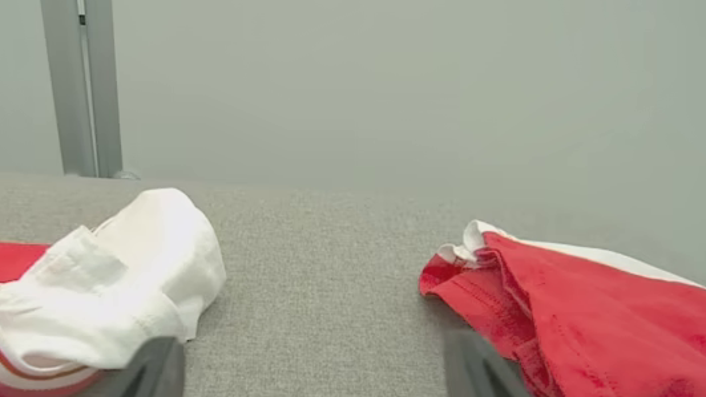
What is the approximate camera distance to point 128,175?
0.814m

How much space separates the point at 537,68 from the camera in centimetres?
81.6

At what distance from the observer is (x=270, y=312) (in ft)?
1.074

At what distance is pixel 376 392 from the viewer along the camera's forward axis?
0.282 metres

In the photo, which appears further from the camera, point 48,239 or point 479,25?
point 479,25

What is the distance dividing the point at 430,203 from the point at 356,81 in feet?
1.058

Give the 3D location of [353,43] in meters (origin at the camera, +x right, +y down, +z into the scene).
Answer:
(-0.002, -0.173, 0.782)

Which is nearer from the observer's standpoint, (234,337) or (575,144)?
(234,337)

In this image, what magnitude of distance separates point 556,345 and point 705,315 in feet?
0.378

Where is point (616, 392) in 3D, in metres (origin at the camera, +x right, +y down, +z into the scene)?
(0.094, 0.070, 0.236)

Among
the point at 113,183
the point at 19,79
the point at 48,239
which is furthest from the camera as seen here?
the point at 19,79

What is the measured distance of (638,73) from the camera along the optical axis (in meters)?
0.830

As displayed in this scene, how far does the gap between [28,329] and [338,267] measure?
0.192m

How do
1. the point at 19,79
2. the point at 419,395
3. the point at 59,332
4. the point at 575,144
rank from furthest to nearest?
the point at 575,144
the point at 19,79
the point at 419,395
the point at 59,332

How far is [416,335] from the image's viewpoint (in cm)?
32.6

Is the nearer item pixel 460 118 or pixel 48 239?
pixel 48 239

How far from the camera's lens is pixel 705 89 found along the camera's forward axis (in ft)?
2.779

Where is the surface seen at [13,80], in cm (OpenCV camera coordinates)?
(-38.9, -13.7, 74.4)

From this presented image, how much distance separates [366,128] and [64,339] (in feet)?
2.043

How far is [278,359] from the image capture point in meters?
0.293

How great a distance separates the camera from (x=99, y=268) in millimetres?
245

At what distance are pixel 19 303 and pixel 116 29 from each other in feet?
1.923

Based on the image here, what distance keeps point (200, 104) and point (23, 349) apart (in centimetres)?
60.1
